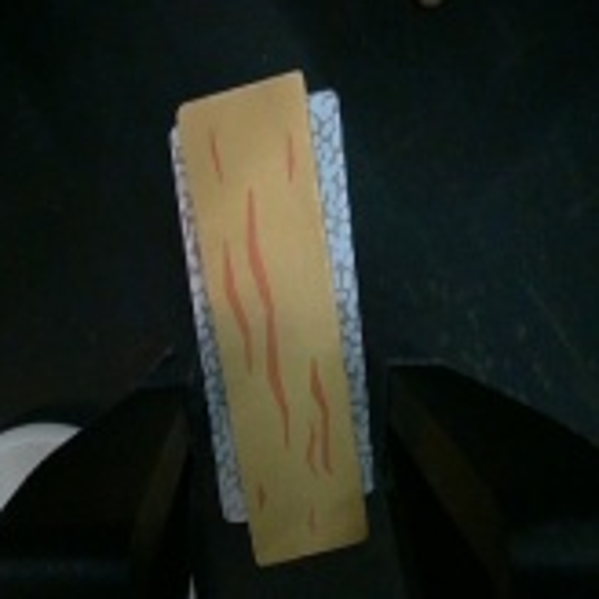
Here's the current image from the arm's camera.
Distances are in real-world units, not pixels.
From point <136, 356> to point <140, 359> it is 0.2 centimeters.
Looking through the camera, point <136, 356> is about 24.2 centimeters away.
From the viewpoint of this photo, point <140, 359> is 24.2 centimeters away.
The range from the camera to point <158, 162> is 24.4 centimeters.
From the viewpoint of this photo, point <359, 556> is 24.1 centimeters away.
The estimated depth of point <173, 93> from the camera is 24.5 centimeters.
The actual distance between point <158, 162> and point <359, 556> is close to 15.1 centimeters.
